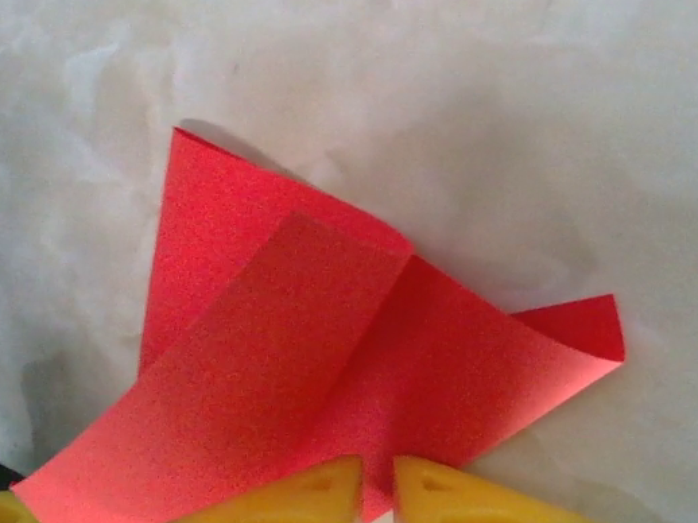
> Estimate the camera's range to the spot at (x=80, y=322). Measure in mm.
The spot at (x=80, y=322) has a depth from the camera of 146 millimeters.
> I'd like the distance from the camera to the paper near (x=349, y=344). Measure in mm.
The paper near (x=349, y=344) lies at roughly 87 millimeters from the camera.
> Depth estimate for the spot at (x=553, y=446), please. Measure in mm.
The z-distance from the camera to the spot at (x=553, y=446) is 76 millimeters.
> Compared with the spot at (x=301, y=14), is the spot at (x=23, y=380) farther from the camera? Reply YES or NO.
YES
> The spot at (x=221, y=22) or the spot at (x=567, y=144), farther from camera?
Comparing how far the spot at (x=221, y=22) and the spot at (x=567, y=144) are from the camera, the farther is the spot at (x=221, y=22).
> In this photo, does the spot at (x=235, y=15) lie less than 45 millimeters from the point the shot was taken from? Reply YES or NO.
NO
